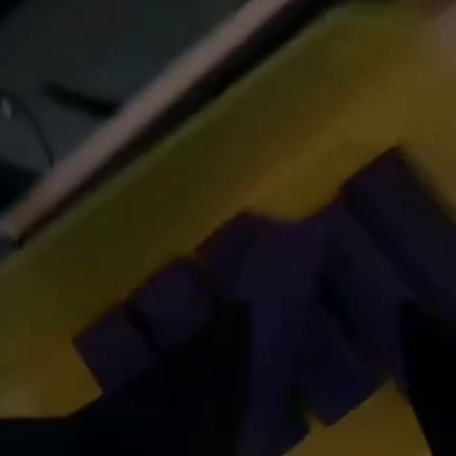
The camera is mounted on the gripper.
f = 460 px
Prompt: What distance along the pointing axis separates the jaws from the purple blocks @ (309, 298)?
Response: 2.6 centimeters

